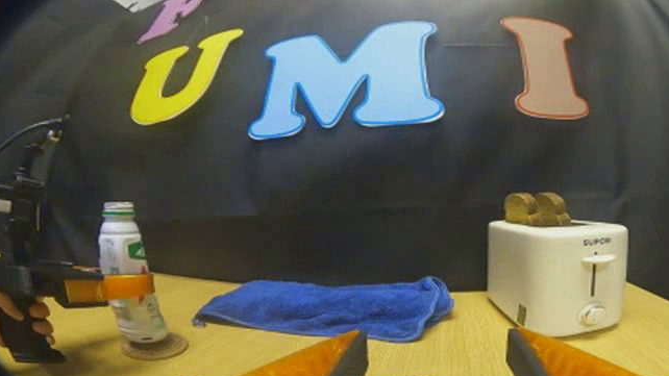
| depth order the point at column 567, row 295 vs the point at column 288, row 367 - farther | the point at column 567, row 295 |
| depth to the point at column 154, row 100 | 787 millimeters |
| which nearer the point at column 566, row 138 or the point at column 257, row 327 | the point at column 257, row 327 |
